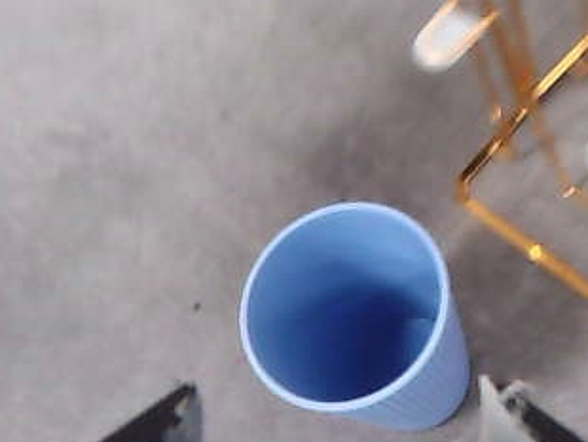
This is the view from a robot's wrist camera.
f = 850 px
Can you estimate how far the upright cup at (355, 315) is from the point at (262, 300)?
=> 75 mm
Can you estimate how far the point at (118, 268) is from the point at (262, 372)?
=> 203 mm
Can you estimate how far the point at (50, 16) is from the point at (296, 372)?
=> 372 mm
